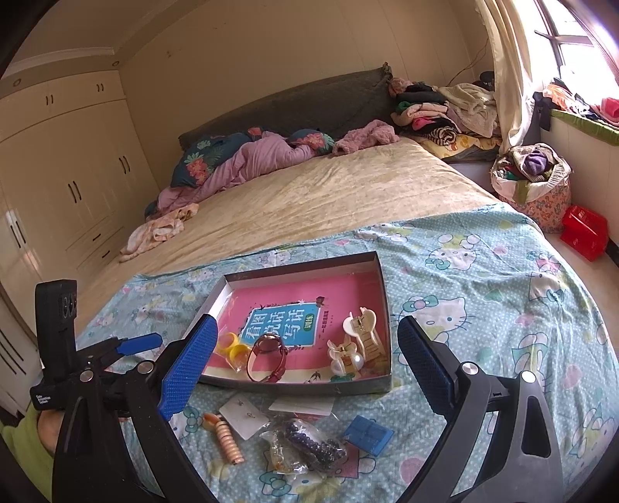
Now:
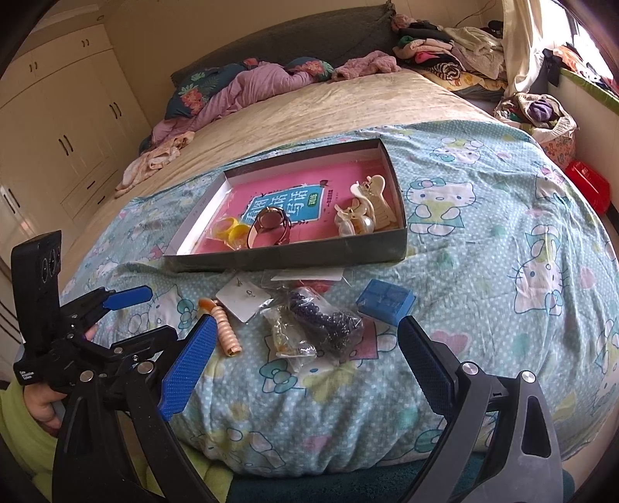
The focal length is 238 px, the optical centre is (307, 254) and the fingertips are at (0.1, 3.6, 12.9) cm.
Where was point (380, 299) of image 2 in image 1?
[362, 435]
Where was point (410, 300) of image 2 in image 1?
[388, 437]
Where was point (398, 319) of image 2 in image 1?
[375, 453]
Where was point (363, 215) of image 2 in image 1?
[354, 352]
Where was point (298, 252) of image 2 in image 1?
[294, 388]
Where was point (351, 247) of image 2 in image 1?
[341, 389]
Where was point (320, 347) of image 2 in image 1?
[310, 465]
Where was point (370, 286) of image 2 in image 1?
[355, 423]
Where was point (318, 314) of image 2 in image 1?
[309, 444]
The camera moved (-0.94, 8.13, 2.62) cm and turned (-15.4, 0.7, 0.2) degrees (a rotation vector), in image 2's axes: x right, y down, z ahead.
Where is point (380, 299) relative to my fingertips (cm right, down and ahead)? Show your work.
Match in image 1: (362, 435)
Lens distortion: too large to triangulate
Depth by eye ≈ 18.4 cm
Right of the camera ≈ 5.9 cm
Down from the camera ≈ 3.7 cm
Offset = (right, down, depth) − fingertips = (5.9, 3.7, 18.4) − (0.1, 3.6, 12.9) = (5.8, 0.1, 5.5) cm
Between the fingers? no
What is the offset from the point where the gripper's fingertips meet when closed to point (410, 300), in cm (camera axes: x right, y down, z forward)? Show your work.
Match in image 1: (388, 437)
Lens distortion: too large to triangulate
Depth by eye ≈ 17.5 cm
Right of the camera ≈ 8.2 cm
Down from the camera ≈ 3.7 cm
Offset = (right, down, depth) − fingertips = (8.2, 3.7, 17.5) − (0.1, 3.6, 12.9) = (8.1, 0.1, 4.6) cm
Between the fingers? no
